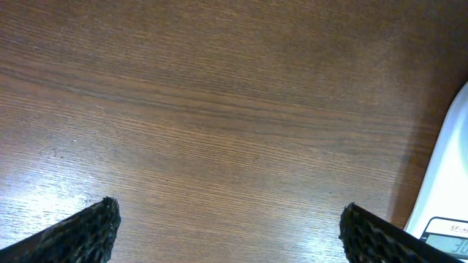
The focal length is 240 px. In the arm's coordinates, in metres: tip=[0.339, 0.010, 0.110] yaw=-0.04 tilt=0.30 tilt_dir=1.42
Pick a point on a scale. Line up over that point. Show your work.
Scale: at (437, 221)
Spot straight below the gripper: (229, 148)
Offset right in the picture: about 0.189 m
Offset up in the picture: about -0.064 m
Picture right, in the arm's axes = (cos(yaw), sin(yaw)) = (cos(-0.04), sin(-0.04)) = (0.999, -0.040)
Picture up, in the arm's axes = (-sin(yaw), cos(yaw)) = (0.040, 0.999)
Move = offset right * picture right + offset up * picture up = 0.189 * (0.999, -0.040) + (-0.064) * (0.040, 0.999) = (0.186, -0.071) m
Goal = tip + move = (0.339, 0.010) + (0.186, -0.071) = (0.525, -0.061) m
Distance to move = sqrt(0.186^2 + (-0.071)^2) = 0.199 m
Lined up already (within 0.02 m)? 0.199 >= 0.02, so no
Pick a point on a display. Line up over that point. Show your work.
Display: at (452, 245)
Spot straight below the gripper: (229, 148)
Offset right in the picture: about 0.209 m
Offset up in the picture: about -0.089 m
Picture right, in the arm's axes = (cos(yaw), sin(yaw)) = (cos(-0.04), sin(-0.04)) = (0.999, -0.040)
Picture up, in the arm's axes = (-sin(yaw), cos(yaw)) = (0.040, 0.999)
Move = offset right * picture right + offset up * picture up = 0.209 * (0.999, -0.040) + (-0.089) * (0.040, 0.999) = (0.205, -0.097) m
Goal = tip + move = (0.339, 0.010) + (0.205, -0.097) = (0.544, -0.087) m
Distance to move = sqrt(0.205^2 + (-0.097)^2) = 0.227 m
Lined up already (within 0.02 m)? 0.227 >= 0.02, so no
